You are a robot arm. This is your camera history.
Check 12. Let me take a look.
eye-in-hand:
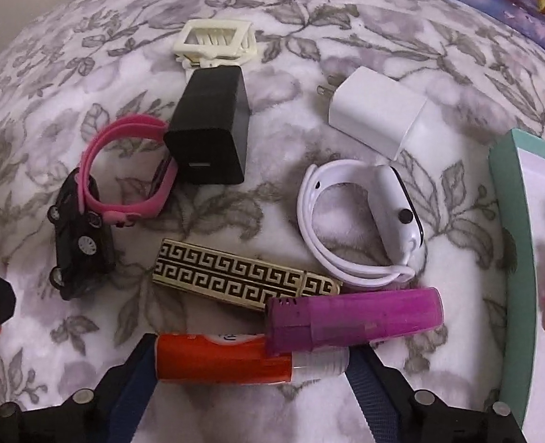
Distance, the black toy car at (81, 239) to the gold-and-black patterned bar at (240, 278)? 7.3 cm
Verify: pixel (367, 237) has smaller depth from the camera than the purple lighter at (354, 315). no
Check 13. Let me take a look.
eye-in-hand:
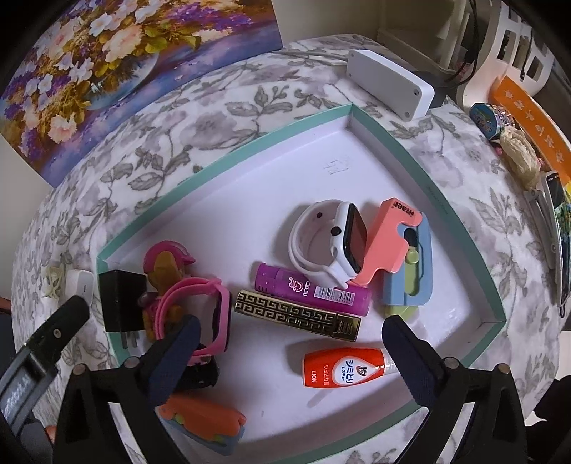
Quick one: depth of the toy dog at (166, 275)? 12.9 cm
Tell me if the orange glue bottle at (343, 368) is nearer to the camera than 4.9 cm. no
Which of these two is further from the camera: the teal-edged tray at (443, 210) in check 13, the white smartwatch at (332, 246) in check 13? the teal-edged tray
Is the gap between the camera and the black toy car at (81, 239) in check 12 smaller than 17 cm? yes
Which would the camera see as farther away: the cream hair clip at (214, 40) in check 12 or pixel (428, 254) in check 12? the cream hair clip at (214, 40) in check 12
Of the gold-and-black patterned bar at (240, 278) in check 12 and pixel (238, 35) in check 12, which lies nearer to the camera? the gold-and-black patterned bar at (240, 278) in check 12
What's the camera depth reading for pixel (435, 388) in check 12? 10.2 cm
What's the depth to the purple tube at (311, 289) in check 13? 14.0 cm
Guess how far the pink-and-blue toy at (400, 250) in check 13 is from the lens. 13.1 cm
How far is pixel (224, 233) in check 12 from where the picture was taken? 13.7 cm
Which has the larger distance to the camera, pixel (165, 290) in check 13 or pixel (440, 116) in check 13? pixel (440, 116) in check 13
